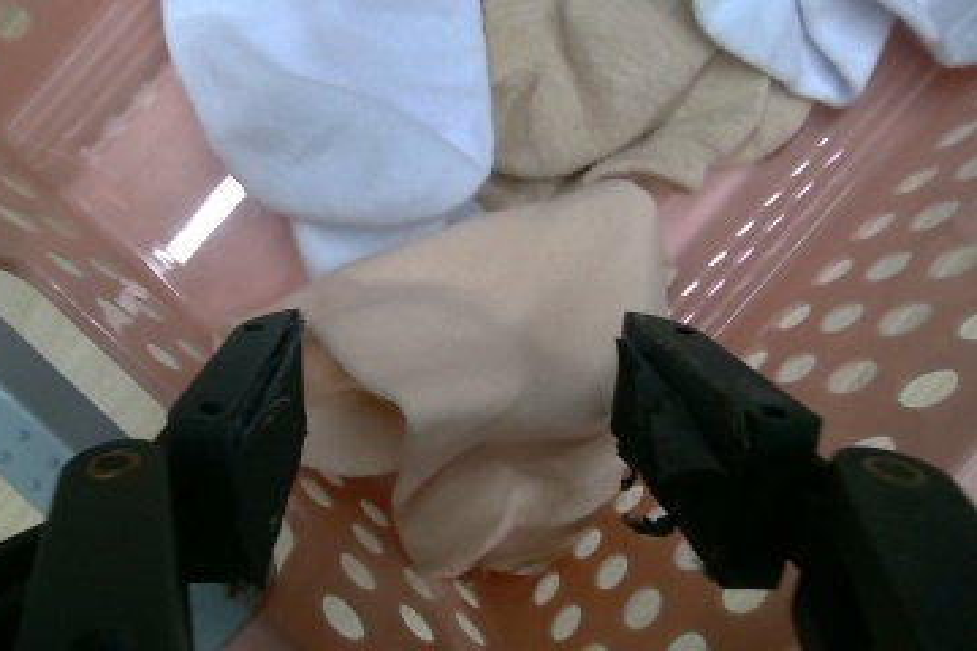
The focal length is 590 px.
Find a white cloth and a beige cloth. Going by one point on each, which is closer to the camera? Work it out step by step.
White cloth: pixel (335, 85), depth ≈ 14.2 cm
Beige cloth: pixel (460, 359), depth ≈ 10.7 cm
Depths: 10.7 < 14.2
Closer: beige cloth
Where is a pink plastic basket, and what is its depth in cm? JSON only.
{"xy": [28, 164], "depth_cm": 16.3}
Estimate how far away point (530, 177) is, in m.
0.153
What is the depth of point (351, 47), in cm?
14.6
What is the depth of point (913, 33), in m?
0.160
